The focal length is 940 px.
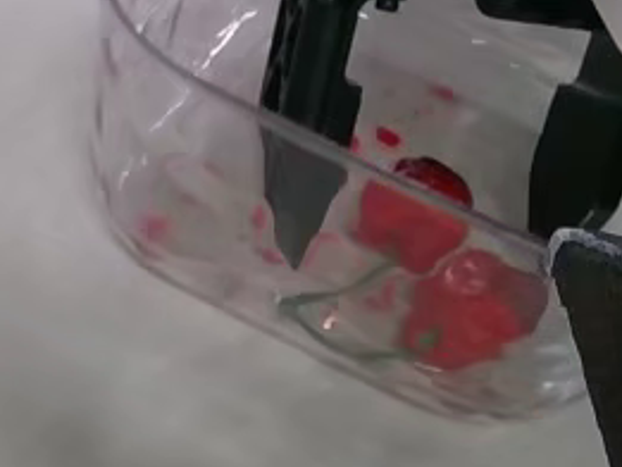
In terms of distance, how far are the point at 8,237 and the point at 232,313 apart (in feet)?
0.201

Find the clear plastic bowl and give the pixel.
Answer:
(170, 134)

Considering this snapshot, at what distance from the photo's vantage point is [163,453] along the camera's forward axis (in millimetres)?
212

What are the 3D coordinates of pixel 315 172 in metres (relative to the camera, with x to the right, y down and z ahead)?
(0.001, -0.013, 0.211)

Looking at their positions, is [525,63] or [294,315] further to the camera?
[525,63]

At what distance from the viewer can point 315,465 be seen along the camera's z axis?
8.70 inches

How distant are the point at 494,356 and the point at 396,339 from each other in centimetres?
2.3

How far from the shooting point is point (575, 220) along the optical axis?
251 mm

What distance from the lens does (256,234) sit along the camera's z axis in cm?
23.7

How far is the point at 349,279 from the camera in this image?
0.776 feet

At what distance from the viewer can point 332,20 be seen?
22.5cm

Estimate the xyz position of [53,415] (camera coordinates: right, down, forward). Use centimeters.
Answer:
(-5.8, 4.2, 21.0)

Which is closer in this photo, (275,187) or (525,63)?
(275,187)

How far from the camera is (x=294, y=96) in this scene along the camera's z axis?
24.4cm

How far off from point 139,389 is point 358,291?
5.9cm

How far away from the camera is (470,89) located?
31.7 cm

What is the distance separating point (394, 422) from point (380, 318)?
2.6 cm
